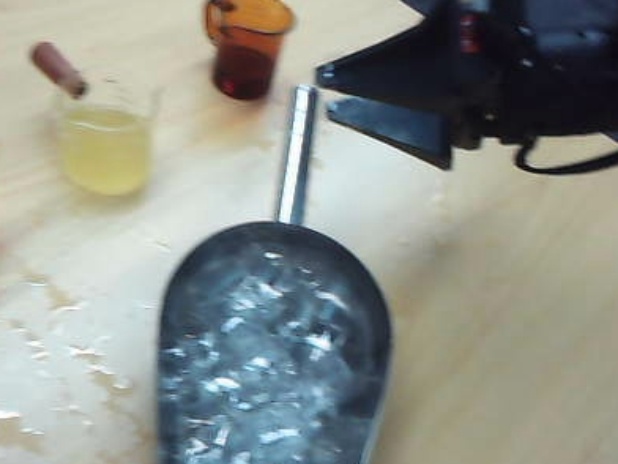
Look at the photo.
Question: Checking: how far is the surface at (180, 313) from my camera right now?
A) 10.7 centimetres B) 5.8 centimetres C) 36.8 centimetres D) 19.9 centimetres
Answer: C

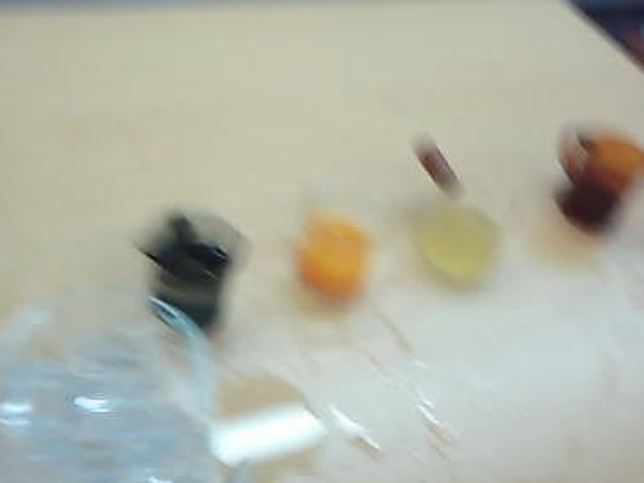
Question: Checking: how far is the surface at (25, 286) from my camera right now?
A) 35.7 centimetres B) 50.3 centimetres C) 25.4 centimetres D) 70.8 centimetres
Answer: B

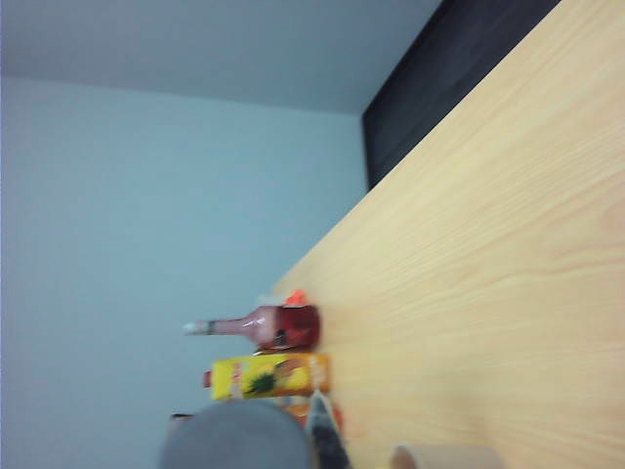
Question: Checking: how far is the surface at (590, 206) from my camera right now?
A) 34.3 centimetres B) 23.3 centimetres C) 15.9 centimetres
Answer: A

